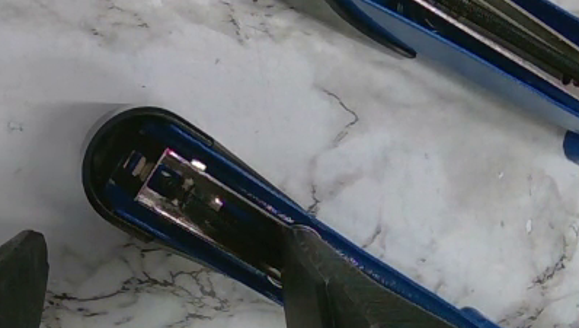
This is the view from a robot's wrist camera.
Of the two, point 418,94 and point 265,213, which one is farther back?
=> Farther: point 418,94
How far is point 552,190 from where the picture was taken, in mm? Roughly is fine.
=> Close to 225 millimetres.
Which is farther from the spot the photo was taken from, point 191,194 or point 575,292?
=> I'd go with point 575,292.
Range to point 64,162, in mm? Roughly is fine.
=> 149 millimetres or so.
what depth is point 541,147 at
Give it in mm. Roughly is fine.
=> I'd say 219 millimetres.
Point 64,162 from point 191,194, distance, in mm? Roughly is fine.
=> approx 37 millimetres
